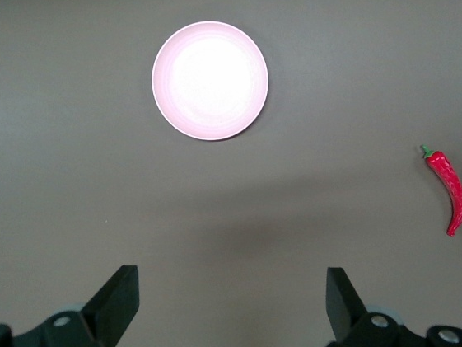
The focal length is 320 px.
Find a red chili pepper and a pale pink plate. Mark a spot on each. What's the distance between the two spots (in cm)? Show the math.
Red chili pepper: at (436, 161), depth ≈ 54.2 cm
Pale pink plate: at (210, 71), depth ≈ 55.2 cm
Gap across the image ≈ 41.8 cm
Depth gap = 55.2 - 54.2 = 1.0 cm
Straight-line distance = √(gap across the image² + depth gap²) = √(41.8² + 1.0²) = 41.8 cm
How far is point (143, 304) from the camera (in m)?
0.61
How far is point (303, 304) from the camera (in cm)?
59.7
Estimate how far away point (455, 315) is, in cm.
59.0
